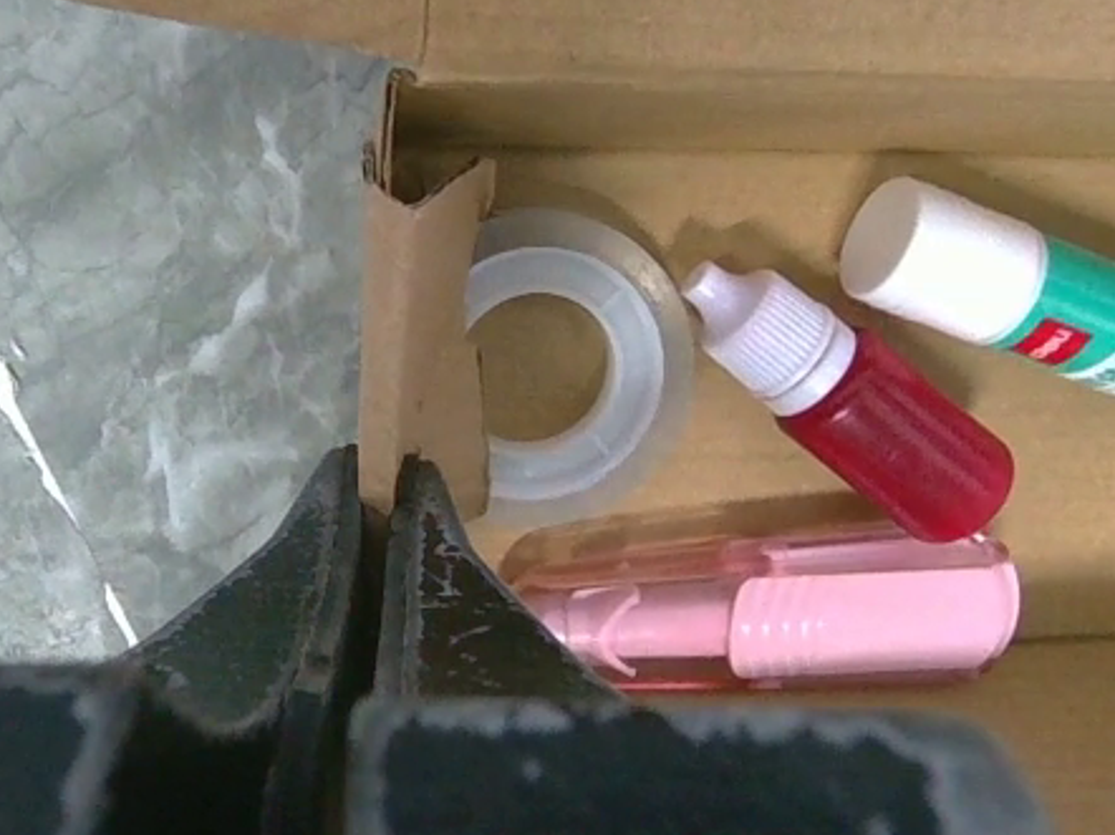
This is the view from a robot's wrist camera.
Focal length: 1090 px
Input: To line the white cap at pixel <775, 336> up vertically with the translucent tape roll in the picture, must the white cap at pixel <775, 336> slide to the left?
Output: Yes.
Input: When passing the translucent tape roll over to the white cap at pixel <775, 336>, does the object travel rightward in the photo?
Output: Yes.
